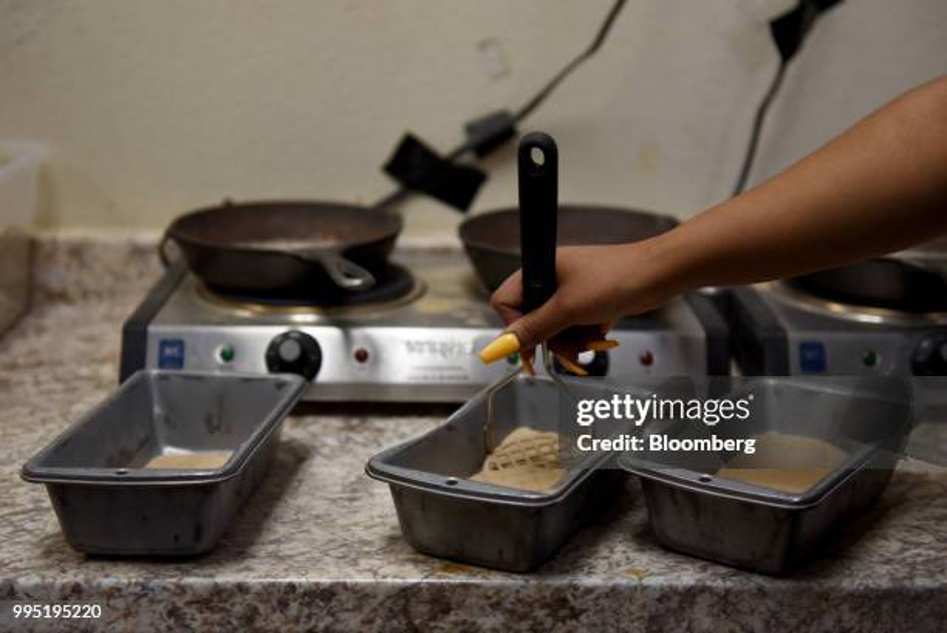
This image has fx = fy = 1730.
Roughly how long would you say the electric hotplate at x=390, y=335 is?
1.6 ft
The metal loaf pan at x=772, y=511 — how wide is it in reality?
0.4 ft
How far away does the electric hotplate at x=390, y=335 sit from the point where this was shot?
4.6 ft
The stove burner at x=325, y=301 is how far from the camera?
4.7 ft
